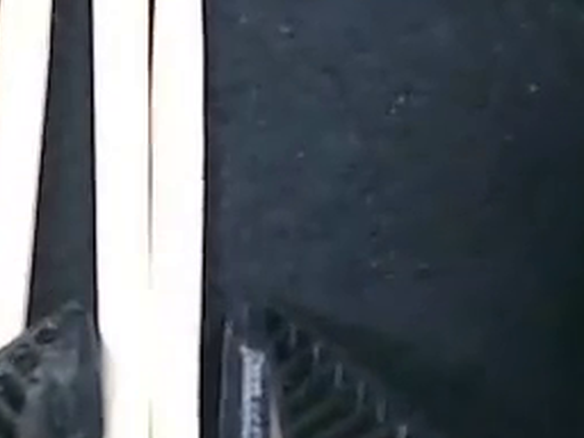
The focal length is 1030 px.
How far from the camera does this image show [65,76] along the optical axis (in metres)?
0.112

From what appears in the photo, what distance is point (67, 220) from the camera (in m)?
0.115

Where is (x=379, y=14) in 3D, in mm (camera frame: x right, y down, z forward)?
(10, -23, 116)

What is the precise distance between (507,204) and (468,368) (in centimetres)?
2.0

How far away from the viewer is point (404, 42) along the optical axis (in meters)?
0.117

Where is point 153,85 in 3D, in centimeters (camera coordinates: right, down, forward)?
(-1.5, -1.5, 11.3)

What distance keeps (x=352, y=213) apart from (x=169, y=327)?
0.081 feet

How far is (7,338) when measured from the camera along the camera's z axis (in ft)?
0.381

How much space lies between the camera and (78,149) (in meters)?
0.114

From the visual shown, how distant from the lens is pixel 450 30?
117 millimetres

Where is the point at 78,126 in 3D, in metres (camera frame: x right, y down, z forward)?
(-0.024, -0.010, 0.113)

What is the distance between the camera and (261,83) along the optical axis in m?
0.115

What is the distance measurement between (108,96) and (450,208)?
0.135 feet

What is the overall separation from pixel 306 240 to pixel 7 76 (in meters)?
0.038

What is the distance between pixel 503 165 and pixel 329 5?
1.07 inches

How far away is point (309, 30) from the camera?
4.52 inches

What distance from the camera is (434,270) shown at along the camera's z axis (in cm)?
12.2
